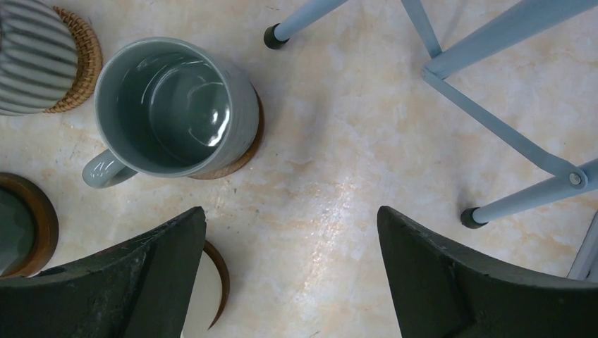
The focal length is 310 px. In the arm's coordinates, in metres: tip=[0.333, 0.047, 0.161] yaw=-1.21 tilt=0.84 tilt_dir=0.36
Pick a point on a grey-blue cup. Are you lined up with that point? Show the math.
Grey-blue cup: pixel (177, 113)
Spot straight below the gripper: (292, 188)
Gap right in the image ~ -0.104 m
Gap up in the image ~ 0.069 m
Image right, in the arm's axes = (cos(yaw), sin(yaw)) = (cos(-1.21), sin(-1.21)) = (0.353, -0.936)
Image up, in the arm's axes = (-sin(yaw), cos(yaw)) = (0.936, 0.353)
Move = gap right * image right + gap up * image up = -0.104 * (0.353, -0.936) + 0.069 * (0.936, 0.353) = (0.028, 0.122) m
Goal = tip + move = (0.333, 0.047) + (0.028, 0.122) = (0.361, 0.169) m
Length of the move = sqrt(0.028**2 + 0.122**2) = 0.125 m
Lined up (within 0.02 m)? 0.125 >= 0.02, so no
